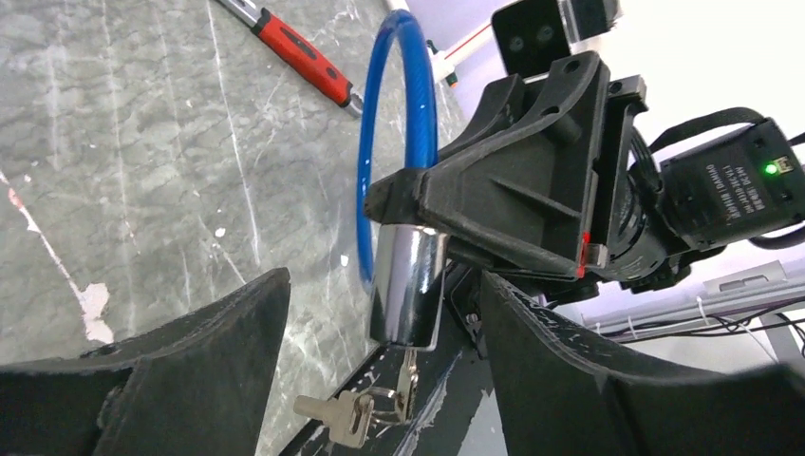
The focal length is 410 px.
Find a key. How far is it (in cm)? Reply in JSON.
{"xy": [342, 413], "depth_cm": 13.2}
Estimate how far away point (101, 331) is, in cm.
19.6
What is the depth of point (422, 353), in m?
0.371
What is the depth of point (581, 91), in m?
0.174
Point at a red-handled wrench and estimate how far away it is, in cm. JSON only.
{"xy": [272, 30], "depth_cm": 35.6}
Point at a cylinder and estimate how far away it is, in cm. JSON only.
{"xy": [412, 246], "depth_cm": 13.2}
